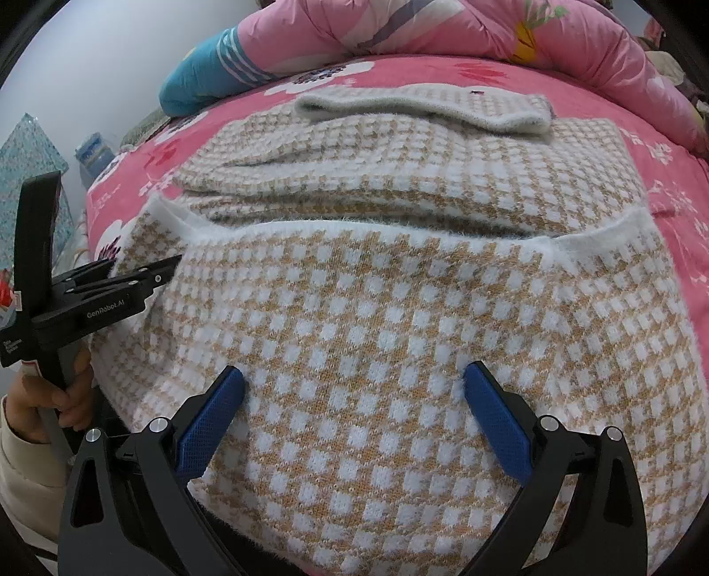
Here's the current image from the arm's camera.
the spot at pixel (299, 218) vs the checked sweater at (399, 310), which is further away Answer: the spot at pixel (299, 218)
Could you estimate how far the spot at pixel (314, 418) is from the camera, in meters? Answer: 0.099m
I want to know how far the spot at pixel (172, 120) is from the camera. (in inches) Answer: 26.8in
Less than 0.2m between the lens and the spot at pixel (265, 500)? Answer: yes
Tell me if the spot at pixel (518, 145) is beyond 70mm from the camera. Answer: yes
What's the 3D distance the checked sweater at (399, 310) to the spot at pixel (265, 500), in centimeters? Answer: 9.8cm
